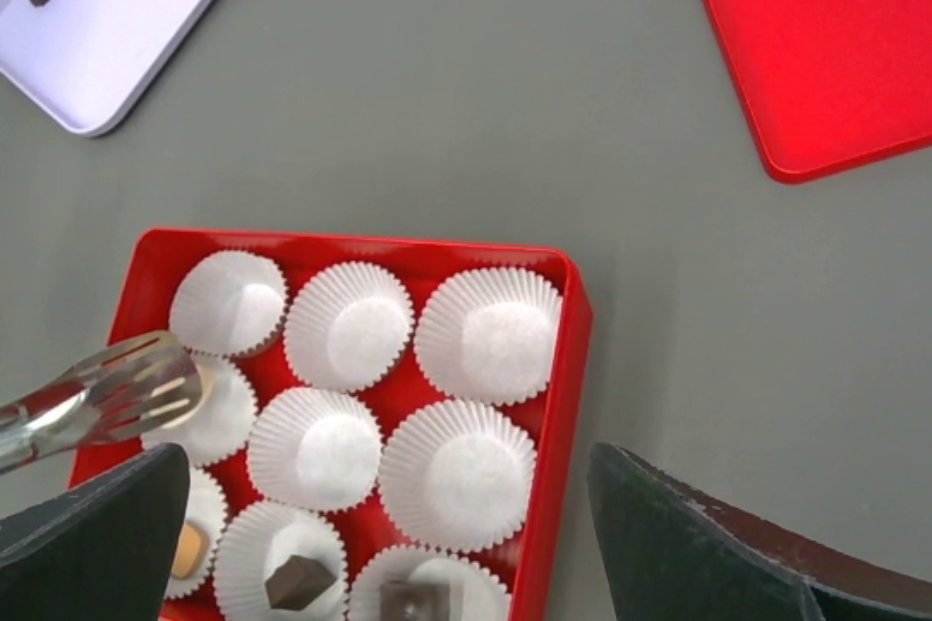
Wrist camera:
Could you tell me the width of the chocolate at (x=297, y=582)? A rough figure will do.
approx. 3 centimeters
